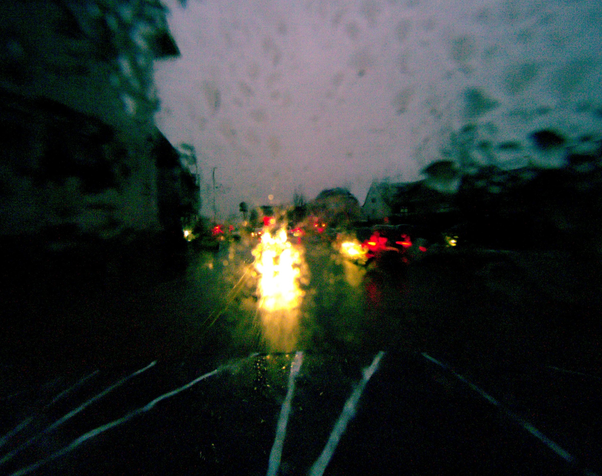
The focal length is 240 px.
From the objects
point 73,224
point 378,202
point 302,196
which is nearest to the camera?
point 73,224

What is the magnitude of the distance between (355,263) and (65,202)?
979 cm

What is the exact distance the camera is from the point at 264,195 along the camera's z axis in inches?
2021

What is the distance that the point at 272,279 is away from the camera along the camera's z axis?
8238 mm

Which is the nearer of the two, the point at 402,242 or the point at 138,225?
the point at 138,225

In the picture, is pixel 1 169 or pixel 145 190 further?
pixel 145 190

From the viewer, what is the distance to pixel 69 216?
4319 mm

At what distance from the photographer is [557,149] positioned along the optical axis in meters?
31.7

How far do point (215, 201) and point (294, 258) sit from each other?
1704 centimetres

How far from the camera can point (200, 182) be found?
42.2m

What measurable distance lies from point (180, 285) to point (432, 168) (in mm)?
10048

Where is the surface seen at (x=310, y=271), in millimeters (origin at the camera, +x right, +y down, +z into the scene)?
(393, 1287, 9432)

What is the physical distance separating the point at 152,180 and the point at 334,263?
7774 millimetres

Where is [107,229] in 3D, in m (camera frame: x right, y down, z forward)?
(-4.00, -0.17, 5.03)

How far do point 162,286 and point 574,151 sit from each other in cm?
4648

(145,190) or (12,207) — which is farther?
(145,190)

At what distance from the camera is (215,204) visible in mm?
27029

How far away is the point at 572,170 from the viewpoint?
2430 centimetres

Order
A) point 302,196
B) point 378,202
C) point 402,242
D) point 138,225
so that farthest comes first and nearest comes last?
point 378,202 > point 302,196 > point 402,242 > point 138,225

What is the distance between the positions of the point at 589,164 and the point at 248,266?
37.1 m

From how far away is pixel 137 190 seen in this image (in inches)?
226

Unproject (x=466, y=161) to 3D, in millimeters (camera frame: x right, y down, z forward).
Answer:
(6716, -3082, 9750)

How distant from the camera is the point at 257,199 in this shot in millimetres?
51186
